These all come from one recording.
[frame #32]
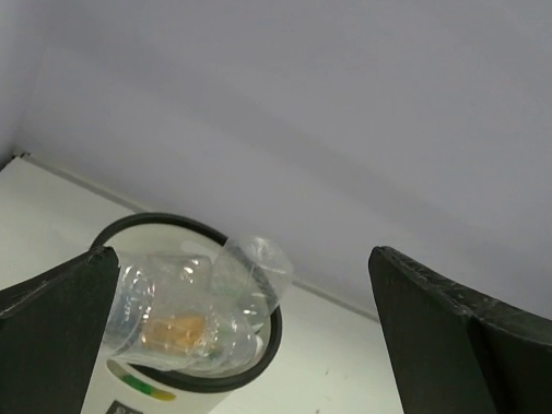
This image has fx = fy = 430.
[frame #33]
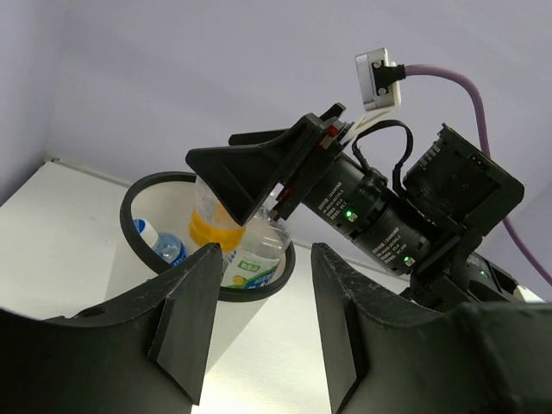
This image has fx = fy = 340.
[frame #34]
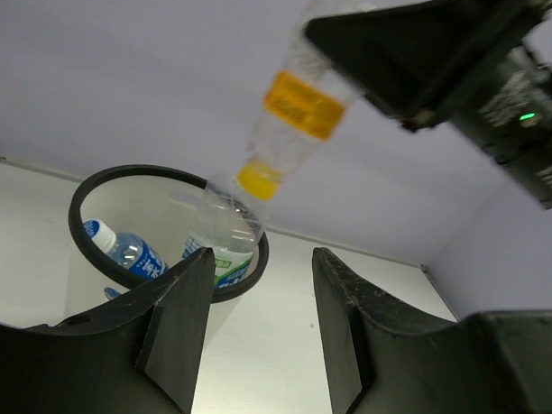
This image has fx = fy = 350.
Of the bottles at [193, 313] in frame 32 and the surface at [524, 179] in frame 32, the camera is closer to the bottles at [193, 313] in frame 32.
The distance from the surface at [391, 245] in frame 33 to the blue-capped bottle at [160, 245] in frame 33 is 242 millimetres.
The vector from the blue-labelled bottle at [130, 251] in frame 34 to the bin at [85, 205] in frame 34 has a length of 62 millimetres.
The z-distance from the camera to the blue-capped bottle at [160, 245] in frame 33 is 370 millimetres.
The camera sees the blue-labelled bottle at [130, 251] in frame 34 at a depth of 354 millimetres.
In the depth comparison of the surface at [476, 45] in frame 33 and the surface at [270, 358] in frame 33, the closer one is the surface at [270, 358] in frame 33.
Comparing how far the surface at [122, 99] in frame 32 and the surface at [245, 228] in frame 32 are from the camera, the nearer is the surface at [122, 99] in frame 32.
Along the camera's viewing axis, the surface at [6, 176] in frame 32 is 689 millimetres out.
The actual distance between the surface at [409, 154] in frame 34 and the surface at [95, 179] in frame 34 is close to 739 millimetres.
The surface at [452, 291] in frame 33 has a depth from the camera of 249 millimetres.
